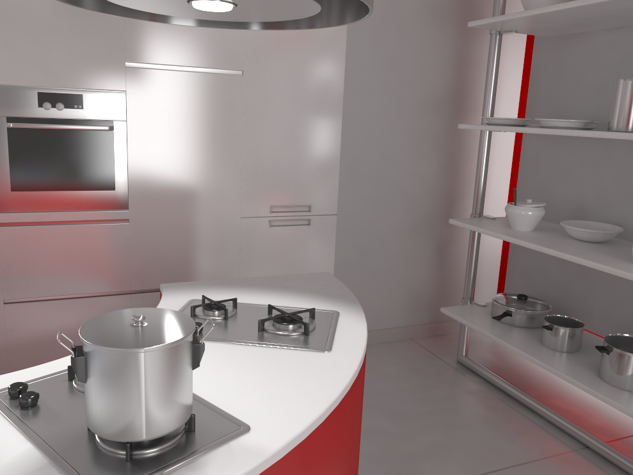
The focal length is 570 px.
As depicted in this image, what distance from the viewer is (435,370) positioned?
3366mm

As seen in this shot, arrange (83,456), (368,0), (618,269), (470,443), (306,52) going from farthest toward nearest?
(306,52) → (470,443) → (618,269) → (368,0) → (83,456)

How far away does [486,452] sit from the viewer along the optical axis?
2.56 metres

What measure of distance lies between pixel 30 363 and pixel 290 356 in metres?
2.12

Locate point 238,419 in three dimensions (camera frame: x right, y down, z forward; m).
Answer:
(-0.15, 0.34, 1.06)

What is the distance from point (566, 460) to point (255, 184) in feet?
6.69

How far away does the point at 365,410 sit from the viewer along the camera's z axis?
2873 mm

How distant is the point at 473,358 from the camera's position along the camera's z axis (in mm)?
3566

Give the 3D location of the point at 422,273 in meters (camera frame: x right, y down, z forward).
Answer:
(0.70, 0.24, 3.77)

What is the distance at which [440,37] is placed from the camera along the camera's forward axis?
136 inches

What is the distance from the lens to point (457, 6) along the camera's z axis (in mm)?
3447

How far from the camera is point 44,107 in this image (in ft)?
8.74

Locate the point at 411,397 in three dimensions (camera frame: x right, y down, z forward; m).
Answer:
(0.51, 0.85, 3.02)

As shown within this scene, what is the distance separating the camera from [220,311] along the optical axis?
1587 millimetres

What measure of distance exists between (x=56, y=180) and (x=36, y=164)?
11 cm

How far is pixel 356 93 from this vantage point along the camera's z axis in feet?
10.8

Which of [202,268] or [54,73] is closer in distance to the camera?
[54,73]

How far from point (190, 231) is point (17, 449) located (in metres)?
2.19

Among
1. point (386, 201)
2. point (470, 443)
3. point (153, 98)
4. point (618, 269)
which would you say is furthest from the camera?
point (386, 201)

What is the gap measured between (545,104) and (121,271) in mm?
2500

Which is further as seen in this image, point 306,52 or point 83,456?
point 306,52

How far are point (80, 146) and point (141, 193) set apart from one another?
1.19ft

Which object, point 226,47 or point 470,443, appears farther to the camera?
point 226,47
